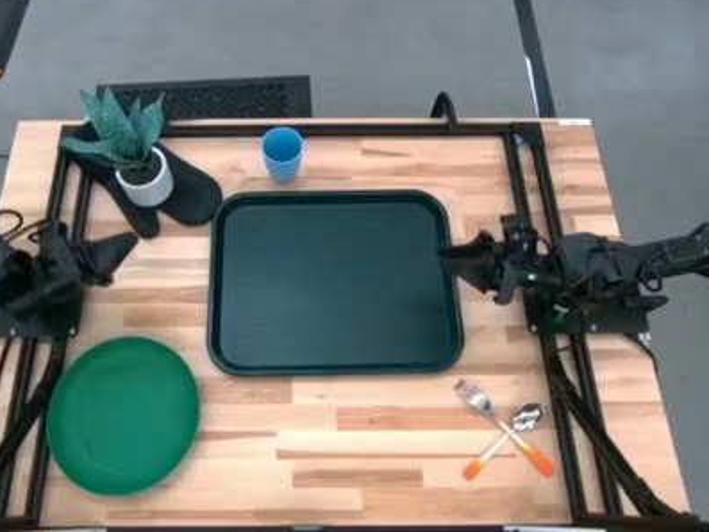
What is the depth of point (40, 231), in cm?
83.4
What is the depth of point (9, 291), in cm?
78.3
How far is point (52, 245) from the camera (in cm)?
76.4
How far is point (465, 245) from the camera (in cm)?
90.1
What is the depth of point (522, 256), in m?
0.84
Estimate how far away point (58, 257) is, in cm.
76.2
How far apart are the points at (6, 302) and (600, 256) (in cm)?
83.2
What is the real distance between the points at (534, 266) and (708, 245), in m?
0.27
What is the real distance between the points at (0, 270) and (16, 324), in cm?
12.5
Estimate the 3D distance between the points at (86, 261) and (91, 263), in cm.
0.8
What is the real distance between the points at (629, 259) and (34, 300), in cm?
88.0
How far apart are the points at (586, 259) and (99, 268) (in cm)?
67.8
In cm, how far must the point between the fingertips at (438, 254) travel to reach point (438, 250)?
2.6
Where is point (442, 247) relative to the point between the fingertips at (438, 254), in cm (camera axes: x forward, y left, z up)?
2.2, -1.1, 1.0
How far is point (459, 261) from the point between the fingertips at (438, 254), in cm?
4.5
